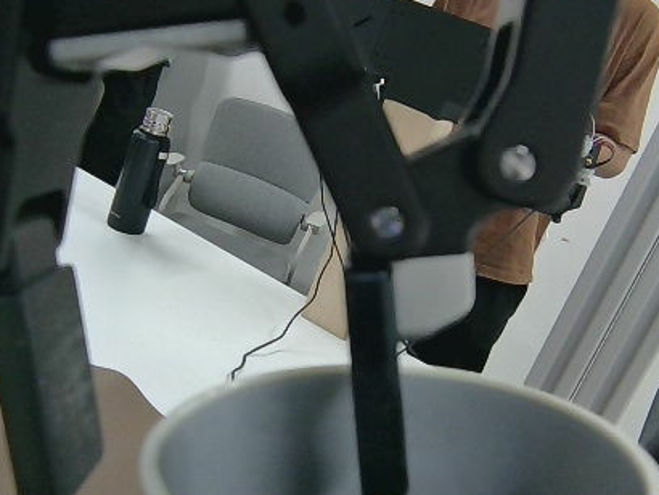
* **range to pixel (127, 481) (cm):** 56.8
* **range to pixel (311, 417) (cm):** 15.7
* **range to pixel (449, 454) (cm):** 16.4
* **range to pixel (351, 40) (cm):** 9.8
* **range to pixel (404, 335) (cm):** 11.4
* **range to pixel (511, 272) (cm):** 155.9
